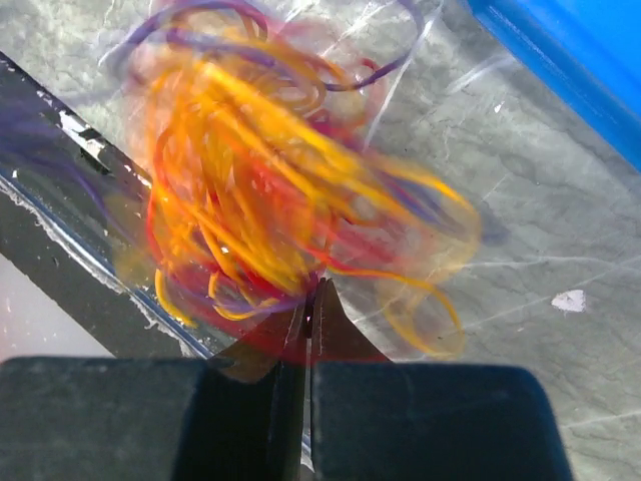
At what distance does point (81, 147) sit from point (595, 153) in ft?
0.721

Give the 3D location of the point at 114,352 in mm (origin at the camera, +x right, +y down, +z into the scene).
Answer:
(-129, 69, 235)

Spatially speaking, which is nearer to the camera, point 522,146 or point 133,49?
point 522,146

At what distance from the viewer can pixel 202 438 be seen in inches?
1.35

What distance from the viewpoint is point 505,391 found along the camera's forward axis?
0.032 meters

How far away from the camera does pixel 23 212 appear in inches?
8.85

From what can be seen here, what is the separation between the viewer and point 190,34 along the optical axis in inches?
6.09

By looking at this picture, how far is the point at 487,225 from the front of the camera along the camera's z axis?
13.4 centimetres

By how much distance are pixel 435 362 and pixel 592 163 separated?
0.091 meters

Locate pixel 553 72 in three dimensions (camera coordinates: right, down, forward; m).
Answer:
(0.053, -0.039, 0.091)

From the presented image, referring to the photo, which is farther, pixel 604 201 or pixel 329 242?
pixel 329 242

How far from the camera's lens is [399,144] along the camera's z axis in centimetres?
13.7

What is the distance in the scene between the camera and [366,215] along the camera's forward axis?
0.493ft

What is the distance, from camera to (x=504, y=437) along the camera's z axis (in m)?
0.029

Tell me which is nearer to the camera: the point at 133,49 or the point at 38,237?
the point at 133,49

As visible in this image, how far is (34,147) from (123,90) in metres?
0.075

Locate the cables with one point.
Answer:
[271, 191]

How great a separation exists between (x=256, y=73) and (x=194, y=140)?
36 millimetres
